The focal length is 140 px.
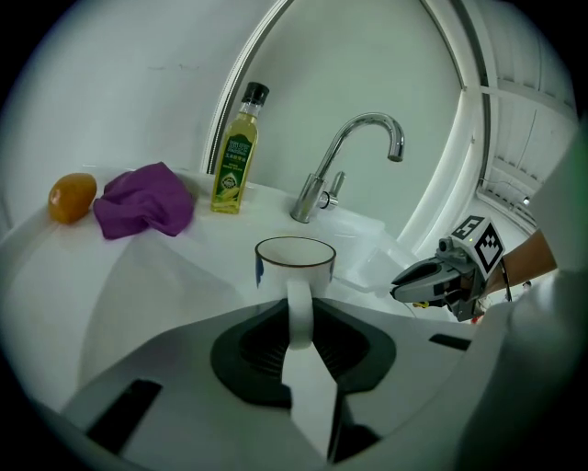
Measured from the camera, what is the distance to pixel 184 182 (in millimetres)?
207

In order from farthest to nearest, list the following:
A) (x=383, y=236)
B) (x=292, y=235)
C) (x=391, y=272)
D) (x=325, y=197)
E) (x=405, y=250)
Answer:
1. (x=383, y=236)
2. (x=405, y=250)
3. (x=391, y=272)
4. (x=325, y=197)
5. (x=292, y=235)

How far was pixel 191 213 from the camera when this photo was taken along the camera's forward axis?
0.565ft

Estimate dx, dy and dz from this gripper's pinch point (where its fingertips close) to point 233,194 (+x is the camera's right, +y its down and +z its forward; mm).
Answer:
(-108, -115, 98)

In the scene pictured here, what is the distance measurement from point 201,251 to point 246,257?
0.255 feet

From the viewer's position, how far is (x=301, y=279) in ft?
0.345

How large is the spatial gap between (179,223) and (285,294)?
169 millimetres

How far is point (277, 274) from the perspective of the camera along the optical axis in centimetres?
10.5

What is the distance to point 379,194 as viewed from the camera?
738 millimetres

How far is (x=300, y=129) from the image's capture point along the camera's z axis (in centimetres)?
39.8

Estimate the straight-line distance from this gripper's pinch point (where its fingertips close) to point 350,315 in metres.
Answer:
0.044

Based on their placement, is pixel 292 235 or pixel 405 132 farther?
pixel 405 132

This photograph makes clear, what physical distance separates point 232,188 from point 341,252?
1.032ft

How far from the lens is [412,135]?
58.3 cm

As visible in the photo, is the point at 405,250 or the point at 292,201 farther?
the point at 405,250

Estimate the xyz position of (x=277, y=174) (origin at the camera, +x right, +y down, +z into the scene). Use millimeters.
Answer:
(-65, -200, 453)

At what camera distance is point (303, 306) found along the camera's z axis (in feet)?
0.307

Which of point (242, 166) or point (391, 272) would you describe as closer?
point (242, 166)

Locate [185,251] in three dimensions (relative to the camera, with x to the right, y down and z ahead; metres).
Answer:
(-0.172, 0.029, 0.181)

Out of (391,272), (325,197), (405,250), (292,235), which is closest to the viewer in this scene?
(292,235)

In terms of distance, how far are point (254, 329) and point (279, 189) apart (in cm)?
47.0

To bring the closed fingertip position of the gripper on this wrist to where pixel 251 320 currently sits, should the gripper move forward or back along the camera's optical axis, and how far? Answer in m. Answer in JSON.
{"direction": "back", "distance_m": 0.039}

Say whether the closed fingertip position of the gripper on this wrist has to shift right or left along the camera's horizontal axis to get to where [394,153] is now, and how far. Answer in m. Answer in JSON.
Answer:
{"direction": "right", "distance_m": 0.132}

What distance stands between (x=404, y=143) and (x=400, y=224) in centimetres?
124.5

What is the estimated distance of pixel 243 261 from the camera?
0.243 metres

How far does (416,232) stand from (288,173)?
1415 millimetres

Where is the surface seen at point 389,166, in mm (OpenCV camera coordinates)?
(517, -370, 645)
